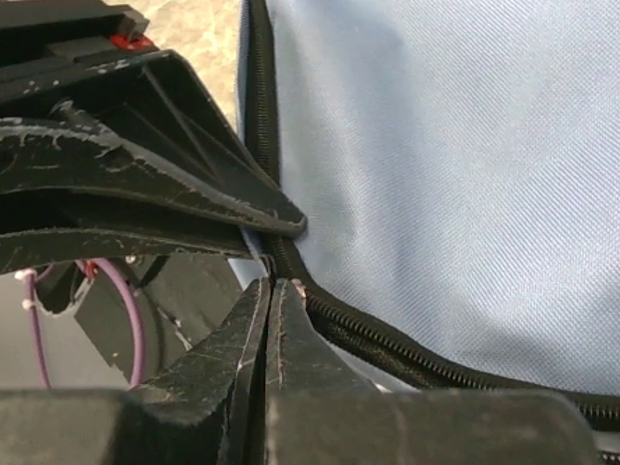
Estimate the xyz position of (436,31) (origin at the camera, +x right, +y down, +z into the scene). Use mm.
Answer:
(48, -77, 209)

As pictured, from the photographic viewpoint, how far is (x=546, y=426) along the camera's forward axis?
0.108 feet

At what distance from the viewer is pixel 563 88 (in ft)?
0.62

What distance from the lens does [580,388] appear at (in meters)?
0.17

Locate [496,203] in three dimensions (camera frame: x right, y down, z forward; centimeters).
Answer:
(6.4, -1.0, 19.1)

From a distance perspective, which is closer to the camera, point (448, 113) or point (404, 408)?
point (404, 408)

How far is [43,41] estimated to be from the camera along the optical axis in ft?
0.50

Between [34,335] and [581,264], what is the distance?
1.475ft

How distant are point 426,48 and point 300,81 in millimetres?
51

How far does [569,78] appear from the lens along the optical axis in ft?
0.62

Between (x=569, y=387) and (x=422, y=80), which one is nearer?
(x=569, y=387)

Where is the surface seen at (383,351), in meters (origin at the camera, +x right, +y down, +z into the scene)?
(0.023, 0.038, 0.175)

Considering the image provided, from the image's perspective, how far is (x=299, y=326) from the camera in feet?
0.35

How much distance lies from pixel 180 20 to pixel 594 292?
0.42m

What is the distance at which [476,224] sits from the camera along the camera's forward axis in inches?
7.57

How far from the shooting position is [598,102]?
0.18 meters

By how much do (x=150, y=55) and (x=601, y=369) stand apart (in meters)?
0.17

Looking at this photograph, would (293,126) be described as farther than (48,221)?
Yes

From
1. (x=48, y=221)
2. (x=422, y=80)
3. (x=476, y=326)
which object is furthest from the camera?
(x=422, y=80)

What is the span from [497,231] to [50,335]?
403 mm

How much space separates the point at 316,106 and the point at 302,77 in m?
0.01

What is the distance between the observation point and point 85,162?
0.15 m

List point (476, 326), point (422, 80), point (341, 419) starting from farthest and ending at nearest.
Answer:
point (422, 80), point (476, 326), point (341, 419)
